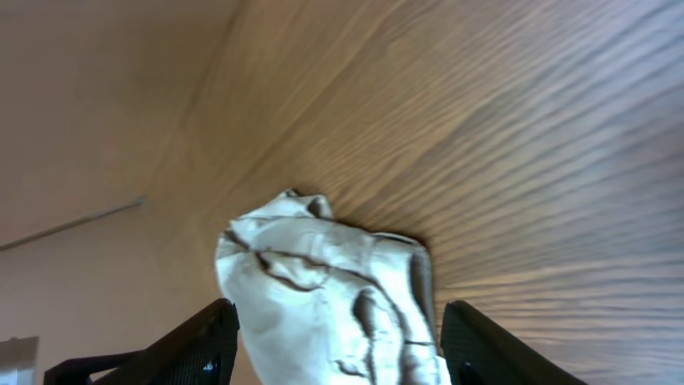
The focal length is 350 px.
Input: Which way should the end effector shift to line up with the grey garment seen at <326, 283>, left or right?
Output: Left.
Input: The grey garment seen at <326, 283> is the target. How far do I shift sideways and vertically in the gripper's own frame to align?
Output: Left by 12 mm, down by 135 mm.
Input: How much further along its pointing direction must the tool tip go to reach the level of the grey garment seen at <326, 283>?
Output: Around 179 mm.
